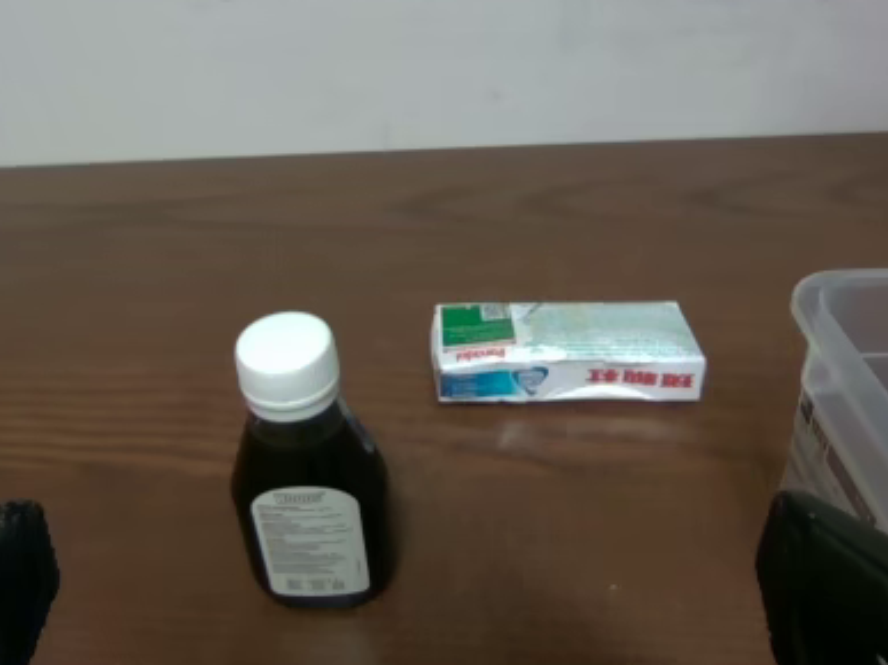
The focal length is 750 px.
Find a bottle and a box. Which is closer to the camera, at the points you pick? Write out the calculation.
Bottle: at (308, 482), depth ≈ 23.4 cm
Box: at (524, 351), depth ≈ 33.5 cm
Compare the depths: 23.4 < 33.5
Answer: bottle
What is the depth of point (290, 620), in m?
0.266
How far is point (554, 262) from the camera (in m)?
0.452
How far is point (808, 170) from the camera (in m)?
0.528
